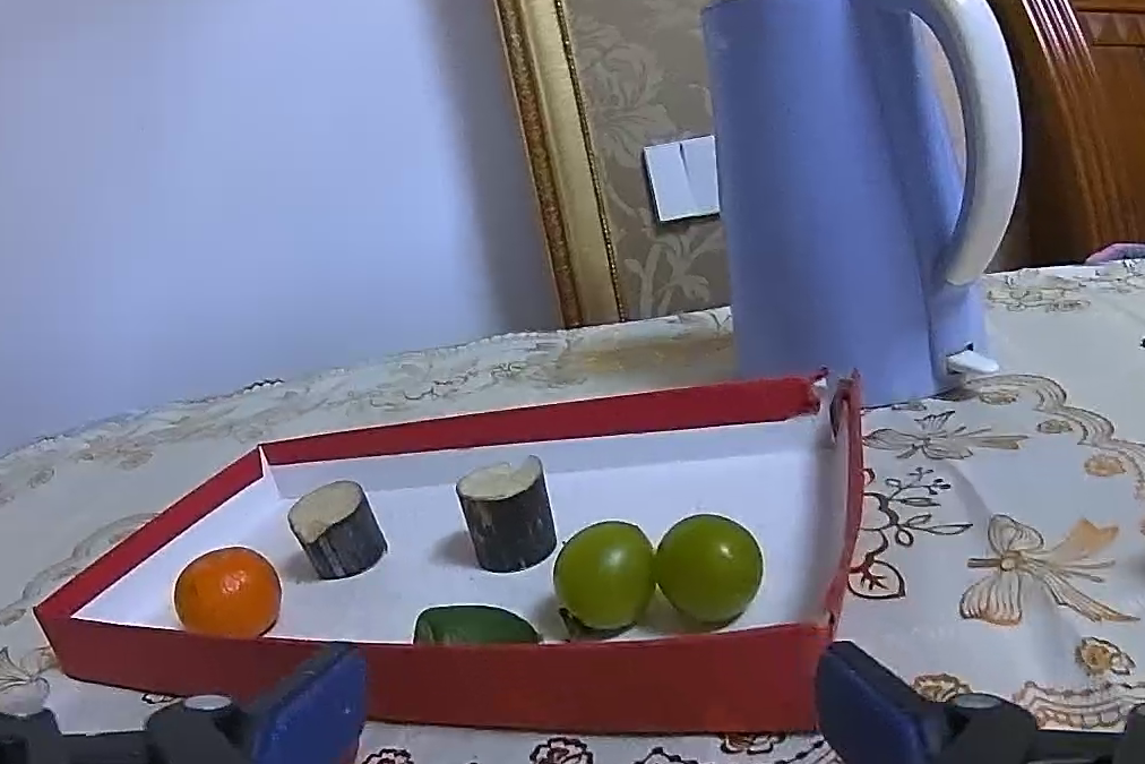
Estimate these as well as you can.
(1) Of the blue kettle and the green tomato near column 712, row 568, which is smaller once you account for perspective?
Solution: The green tomato.
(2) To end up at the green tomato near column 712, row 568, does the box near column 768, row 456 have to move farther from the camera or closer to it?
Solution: Closer.
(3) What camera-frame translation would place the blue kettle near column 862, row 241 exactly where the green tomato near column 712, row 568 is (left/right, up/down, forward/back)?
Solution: Left 3.9 in, down 5.6 in and back 5.6 in.
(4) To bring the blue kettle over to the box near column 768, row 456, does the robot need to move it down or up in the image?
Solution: Down.
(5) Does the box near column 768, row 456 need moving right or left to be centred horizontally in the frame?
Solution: Left.
